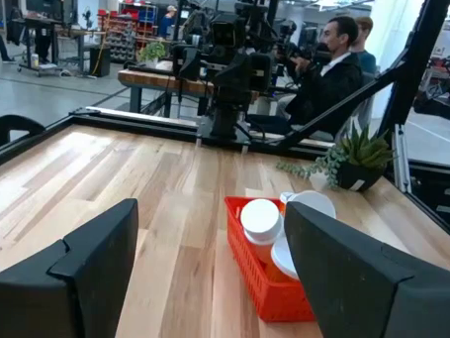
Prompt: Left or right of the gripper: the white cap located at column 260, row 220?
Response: Right, I think.

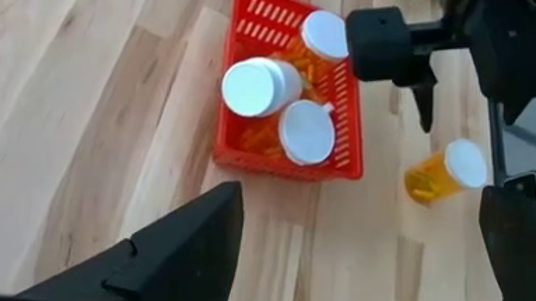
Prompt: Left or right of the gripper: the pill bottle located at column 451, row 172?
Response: Right, I think.

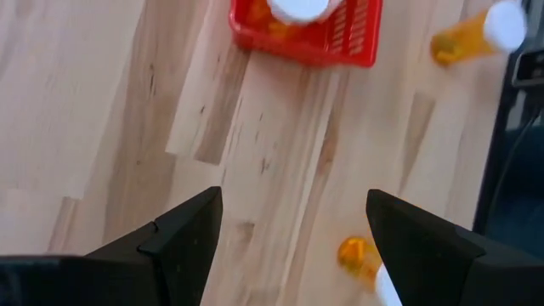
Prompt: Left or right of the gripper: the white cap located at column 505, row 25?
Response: Right, I think.

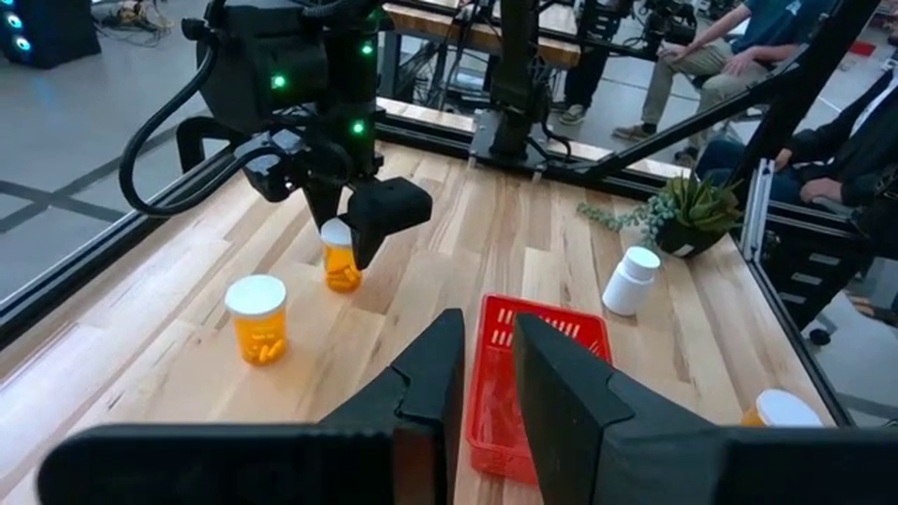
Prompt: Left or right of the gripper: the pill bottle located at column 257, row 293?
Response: Left, I think.

